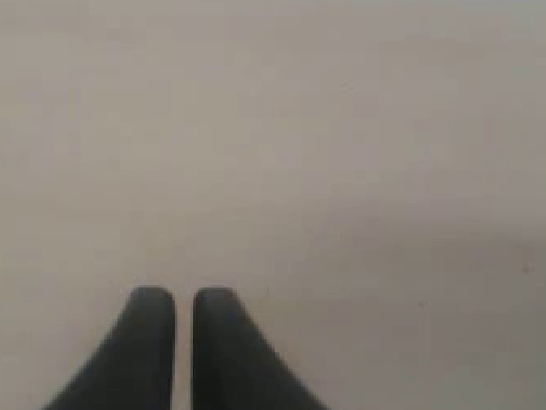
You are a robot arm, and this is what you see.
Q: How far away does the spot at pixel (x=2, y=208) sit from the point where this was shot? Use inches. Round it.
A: approx. 16 inches
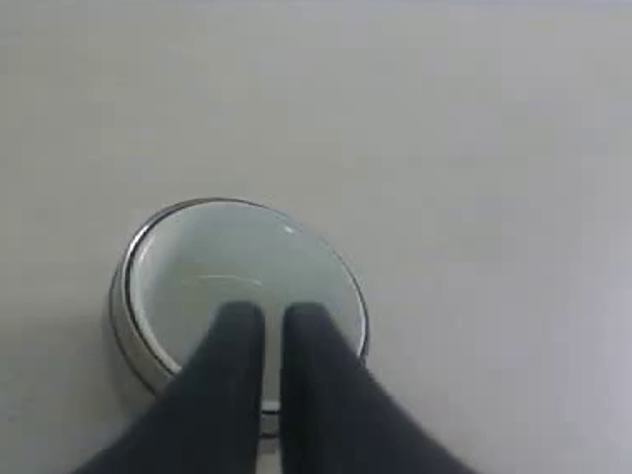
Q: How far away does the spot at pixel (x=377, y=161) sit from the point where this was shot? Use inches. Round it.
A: approx. 26 inches
